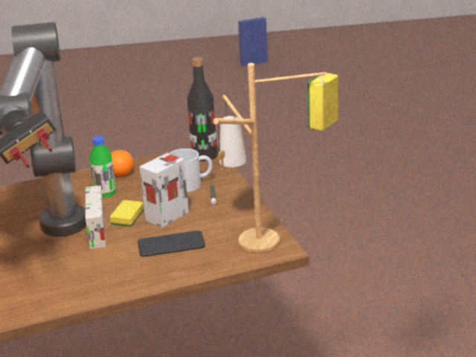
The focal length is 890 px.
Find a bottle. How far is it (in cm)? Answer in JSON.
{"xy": [201, 114], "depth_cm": 250.9}
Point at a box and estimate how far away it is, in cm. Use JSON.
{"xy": [164, 190], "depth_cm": 222.4}
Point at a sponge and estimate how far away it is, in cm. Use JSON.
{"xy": [322, 101], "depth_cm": 198.2}
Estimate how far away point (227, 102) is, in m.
2.129
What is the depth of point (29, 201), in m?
2.419
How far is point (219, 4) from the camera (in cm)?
552.6
